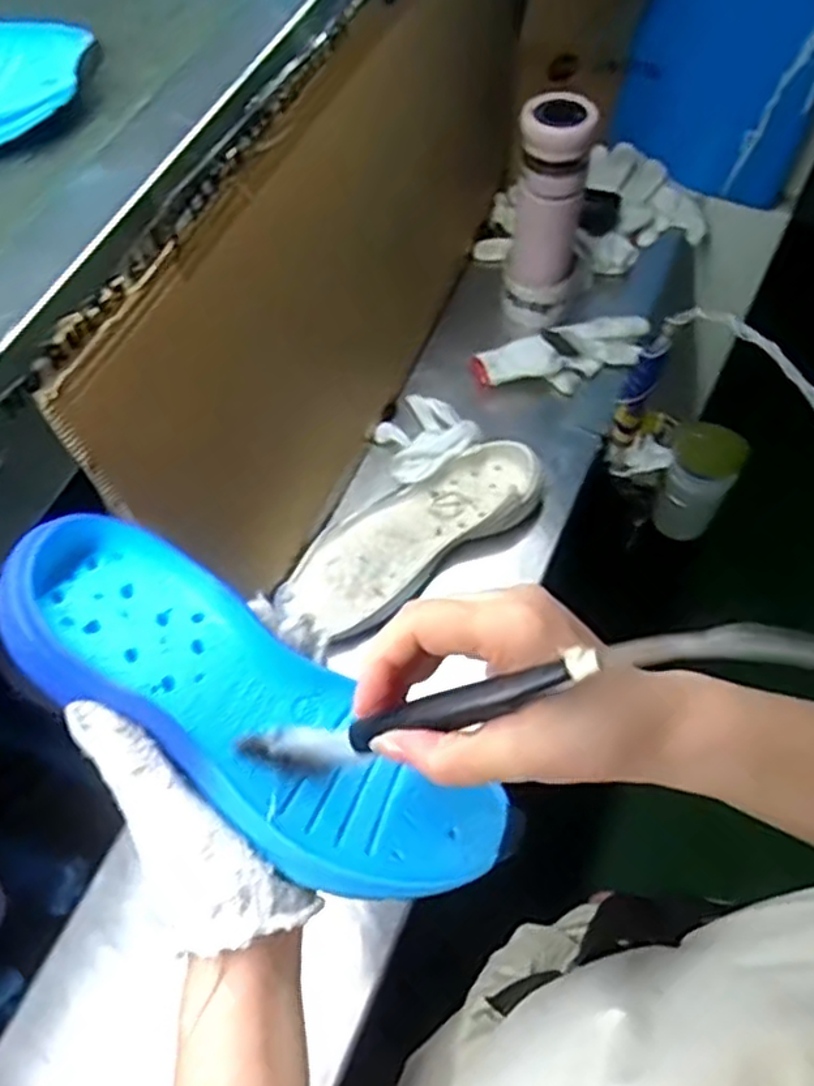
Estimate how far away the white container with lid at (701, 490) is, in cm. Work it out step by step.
Edges: (723, 426), (667, 538)
Actual size ≈ 13.7 cm
Size in the image = √((723 − 667)² + (538 − 426)²) = 125 px
Focal length ≈ 820 px
Depth = focal length × actual size ÷ size in the image = 820 × 13.7 ÷ 125 = 89.9 cm
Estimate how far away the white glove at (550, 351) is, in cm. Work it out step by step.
Edges: (478, 381), (650, 327)
Actual size ≈ 19.0 cm
Size in the image = √((650 − 478)² + (381 − 327)²) = 180 px
Depth = focal length × actual size ÷ size in the image = 820 × 19.0 ÷ 180 = 86.6 cm
